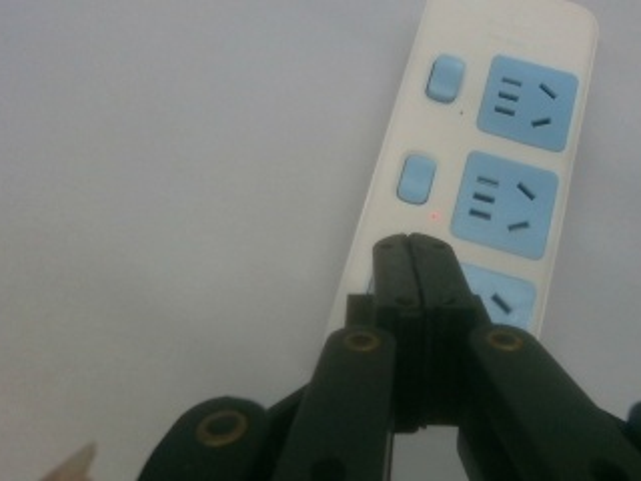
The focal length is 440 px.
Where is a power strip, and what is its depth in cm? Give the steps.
Pixel: (475, 165)
Edges: (381, 151), (567, 191)
Apparent size = sqrt((567 - 381)**2 + (191 - 151)**2) = 190 px
Physical size ~ 6.9 cm
Distance from the camera = focal length * physical size / apparent size = 440 * 6.9 / 190 = 16.0 cm
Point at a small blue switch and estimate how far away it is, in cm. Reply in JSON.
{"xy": [449, 67], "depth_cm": 16.7}
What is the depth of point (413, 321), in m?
0.078
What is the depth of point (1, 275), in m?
0.175
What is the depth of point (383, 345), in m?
0.070
